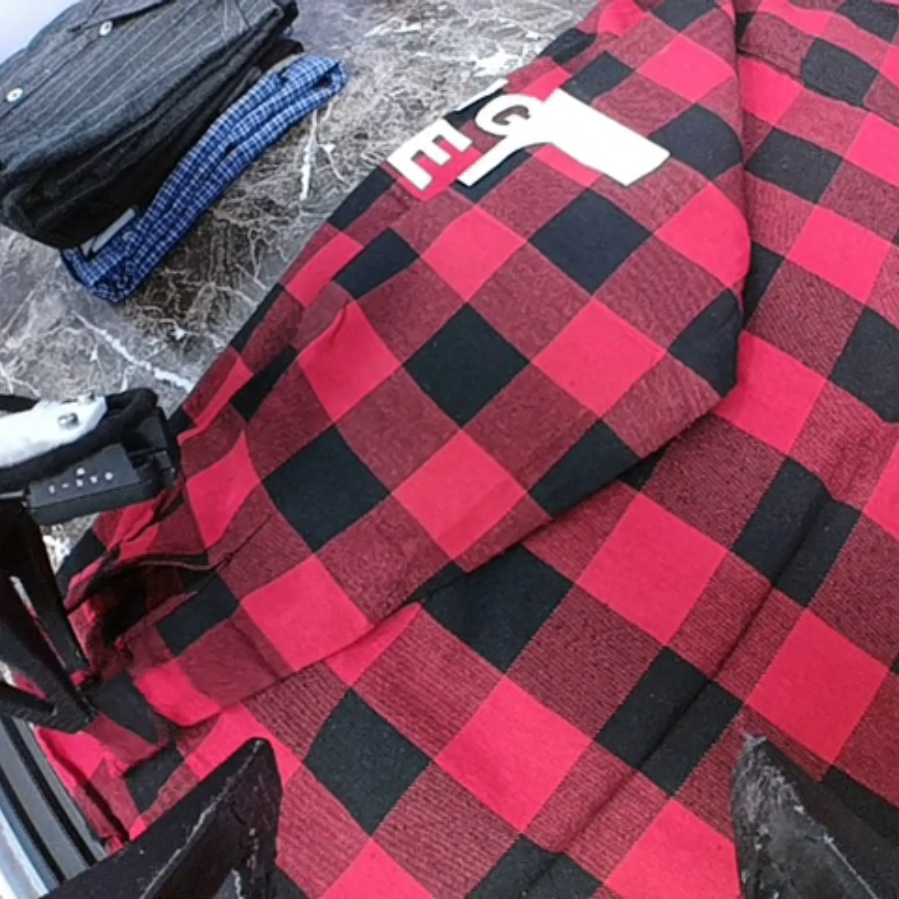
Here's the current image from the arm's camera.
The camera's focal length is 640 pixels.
<question>Where's the blue checked cloth shirt at (298, 88) relative to the claw, left or right?</question>
<answer>left</answer>
<question>Would the blue checked cloth shirt at (298, 88) remain out ahead of the end effector after it moves 20 in forward?</question>
<answer>Nope</answer>
<question>In this camera frame, is the blue checked cloth shirt at (298, 88) above or below where the gripper is pointing, i.e. should it move up or down?</question>
<answer>up</answer>
